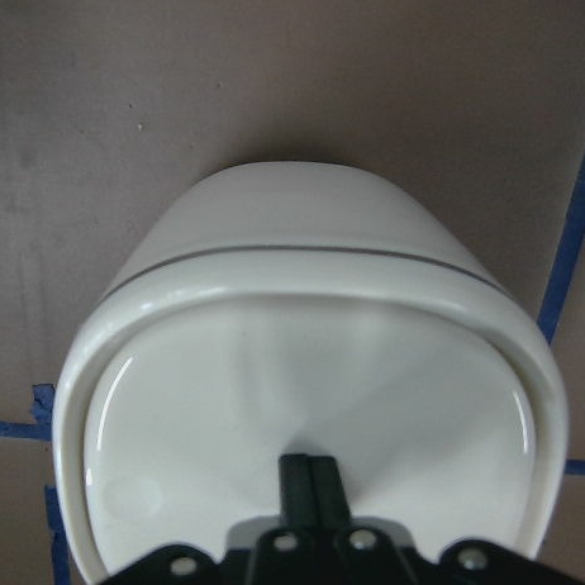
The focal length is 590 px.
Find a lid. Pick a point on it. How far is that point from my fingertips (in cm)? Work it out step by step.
Where the fingertips would meet: at (308, 497), depth ~ 16.0 cm
Lid: at (226, 385), depth ~ 14.1 cm
Ahead = object depth - fingertip depth = 14.1 - 16.0 = -1.9 cm
Right of the fingertips ~ -2.1 cm
Down from the fingertips ~ -3.4 cm
Distance = sqrt(ahead**2 + right**2 + down**2) = sqrt((-1.9)**2 + (-2.1)**2 + (-3.4)**2) = 4.4 cm
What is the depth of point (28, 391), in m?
0.30
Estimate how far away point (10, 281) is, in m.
0.28
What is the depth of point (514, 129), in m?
0.24
